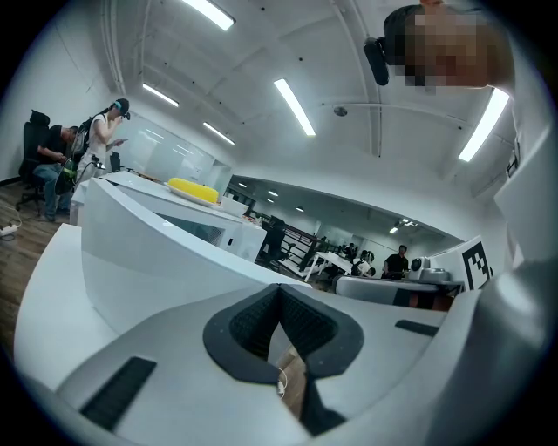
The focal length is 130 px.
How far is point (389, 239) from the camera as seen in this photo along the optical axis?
4300mm

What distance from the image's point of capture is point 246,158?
4.92 m

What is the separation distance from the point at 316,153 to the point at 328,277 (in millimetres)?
3539

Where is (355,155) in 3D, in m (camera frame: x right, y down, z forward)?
(1.906, -1.635, 2.791)

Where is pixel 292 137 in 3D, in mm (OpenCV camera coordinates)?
(448, -2653, 3716)

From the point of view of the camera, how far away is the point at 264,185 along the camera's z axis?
5.49 metres

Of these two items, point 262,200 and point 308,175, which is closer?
point 308,175

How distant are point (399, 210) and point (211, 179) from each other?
20.011ft

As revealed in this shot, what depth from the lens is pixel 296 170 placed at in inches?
142.76

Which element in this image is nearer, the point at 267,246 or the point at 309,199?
the point at 267,246

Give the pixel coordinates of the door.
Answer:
[157,261]

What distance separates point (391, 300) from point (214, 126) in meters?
5.77

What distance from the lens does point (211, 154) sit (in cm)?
453.5

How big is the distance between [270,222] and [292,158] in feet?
8.16

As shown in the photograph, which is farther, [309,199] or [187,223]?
[309,199]

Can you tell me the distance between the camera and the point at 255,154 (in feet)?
15.33

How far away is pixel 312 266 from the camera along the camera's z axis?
277.6 centimetres

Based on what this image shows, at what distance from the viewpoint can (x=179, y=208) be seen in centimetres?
23.6
